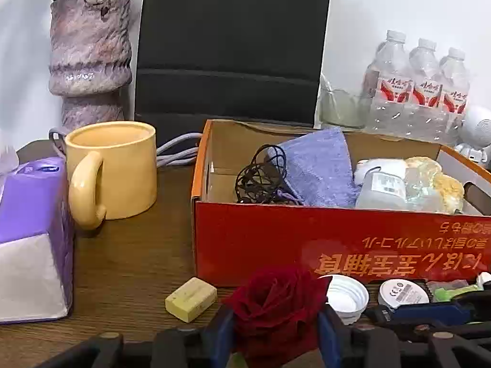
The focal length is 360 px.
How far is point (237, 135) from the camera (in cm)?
42.7
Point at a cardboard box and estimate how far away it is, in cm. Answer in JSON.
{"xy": [237, 239], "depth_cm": 23.6}
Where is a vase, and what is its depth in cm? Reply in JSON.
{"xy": [91, 52], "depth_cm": 39.9}
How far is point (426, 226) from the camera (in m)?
0.253
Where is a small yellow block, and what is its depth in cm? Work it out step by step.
Pixel: (189, 300)
Opposite edges: (180, 286), (202, 312)
Span in pixels = √((202 - 180)² + (312 - 286)²) = 34 px
True span ≈ 2.3 cm
Depth = focal length · true span / span in pixels = 360 · 2.3 / 34 = 24.4 cm
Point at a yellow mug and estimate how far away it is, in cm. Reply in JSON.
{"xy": [110, 158], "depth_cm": 29.3}
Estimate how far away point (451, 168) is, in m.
0.448
